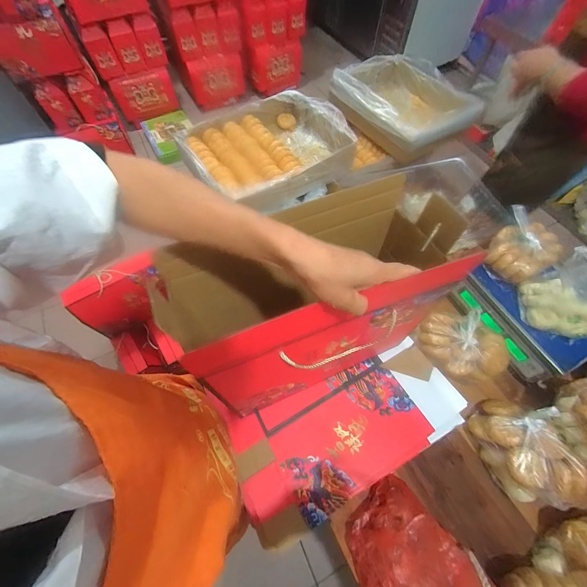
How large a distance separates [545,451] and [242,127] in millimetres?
1141

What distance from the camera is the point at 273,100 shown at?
3.072ft

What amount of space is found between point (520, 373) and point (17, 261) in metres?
0.914

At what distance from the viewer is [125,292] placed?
1029mm

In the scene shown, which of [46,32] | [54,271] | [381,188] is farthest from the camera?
[46,32]

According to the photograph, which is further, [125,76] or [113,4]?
[125,76]

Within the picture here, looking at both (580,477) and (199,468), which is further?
(580,477)

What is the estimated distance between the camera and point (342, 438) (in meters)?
0.484

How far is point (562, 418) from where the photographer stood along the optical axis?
57.8 cm

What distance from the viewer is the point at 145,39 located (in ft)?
6.213

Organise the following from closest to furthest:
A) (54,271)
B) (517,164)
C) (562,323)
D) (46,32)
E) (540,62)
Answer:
(54,271) < (562,323) < (540,62) < (517,164) < (46,32)

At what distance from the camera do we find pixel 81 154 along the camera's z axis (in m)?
0.222

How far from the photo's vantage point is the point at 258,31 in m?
2.119

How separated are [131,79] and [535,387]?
2.924m

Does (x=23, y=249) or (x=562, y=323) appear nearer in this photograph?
(x=23, y=249)

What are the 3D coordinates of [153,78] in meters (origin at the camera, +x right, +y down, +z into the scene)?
(-1.047, -1.608, 2.053)

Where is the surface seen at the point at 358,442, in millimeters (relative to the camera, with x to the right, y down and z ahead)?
(113, 261, 481)

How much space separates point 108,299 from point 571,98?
5.166 ft

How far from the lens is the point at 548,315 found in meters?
0.639

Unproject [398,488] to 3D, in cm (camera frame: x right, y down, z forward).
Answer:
(21.4, 39.5, 55.8)

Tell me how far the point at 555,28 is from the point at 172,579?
2664 millimetres

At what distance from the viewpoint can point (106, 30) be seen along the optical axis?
1806 mm

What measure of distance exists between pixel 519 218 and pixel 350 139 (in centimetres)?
50.0
